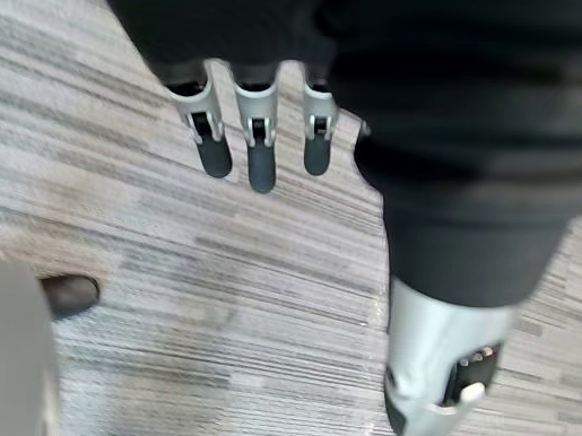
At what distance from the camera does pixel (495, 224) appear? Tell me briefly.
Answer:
The z-distance from the camera to pixel (495, 224) is 6.2 centimetres.
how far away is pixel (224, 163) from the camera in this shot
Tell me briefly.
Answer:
The distance between the lens and pixel (224, 163) is 20.0 centimetres.
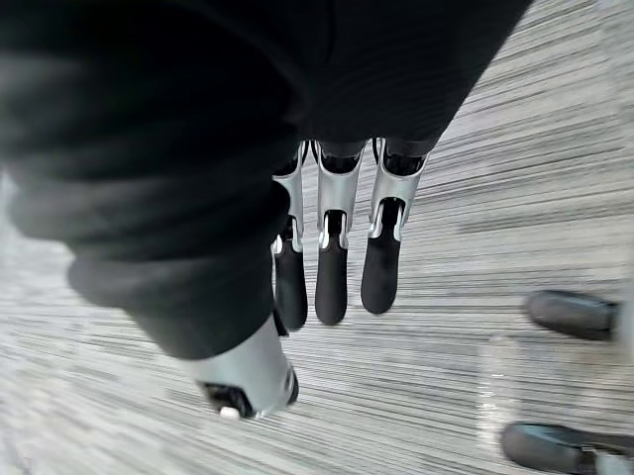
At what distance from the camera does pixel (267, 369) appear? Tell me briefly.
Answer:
The z-distance from the camera to pixel (267, 369) is 7.6 centimetres.
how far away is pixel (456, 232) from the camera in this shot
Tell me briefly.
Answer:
The distance between the lens and pixel (456, 232) is 56.0 centimetres.
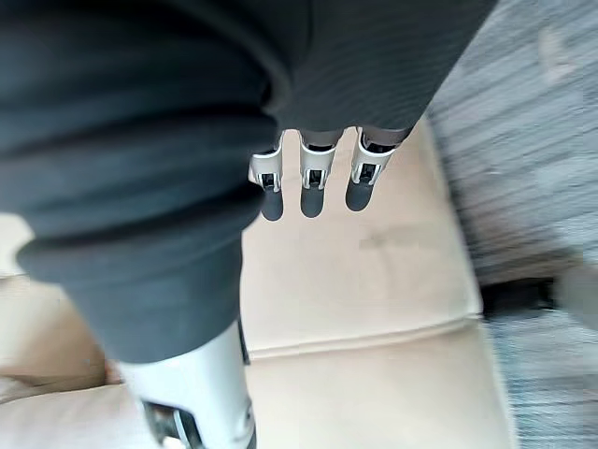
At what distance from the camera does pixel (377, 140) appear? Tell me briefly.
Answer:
The z-distance from the camera to pixel (377, 140) is 11.6 centimetres.
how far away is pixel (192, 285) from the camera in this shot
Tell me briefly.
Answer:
The distance between the lens and pixel (192, 285) is 6.1 centimetres.
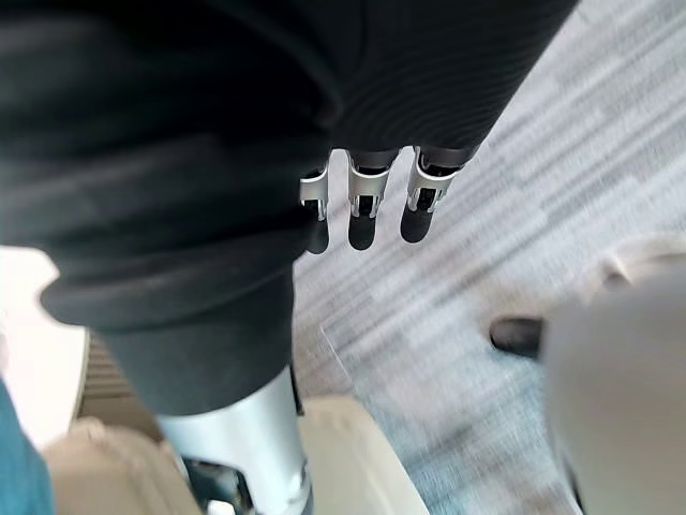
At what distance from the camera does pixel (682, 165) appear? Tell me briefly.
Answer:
The z-distance from the camera to pixel (682, 165) is 49.5 centimetres.
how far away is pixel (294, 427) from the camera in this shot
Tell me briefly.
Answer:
The distance between the lens and pixel (294, 427) is 7.6 centimetres.
